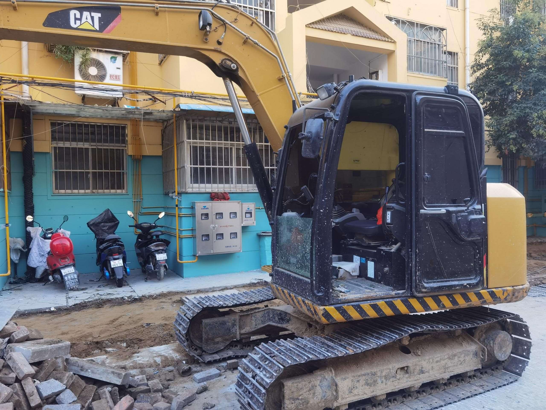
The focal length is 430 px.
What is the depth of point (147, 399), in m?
3.269
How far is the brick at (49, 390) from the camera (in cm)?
310.0
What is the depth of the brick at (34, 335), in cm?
420.0
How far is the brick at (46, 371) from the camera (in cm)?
364.0
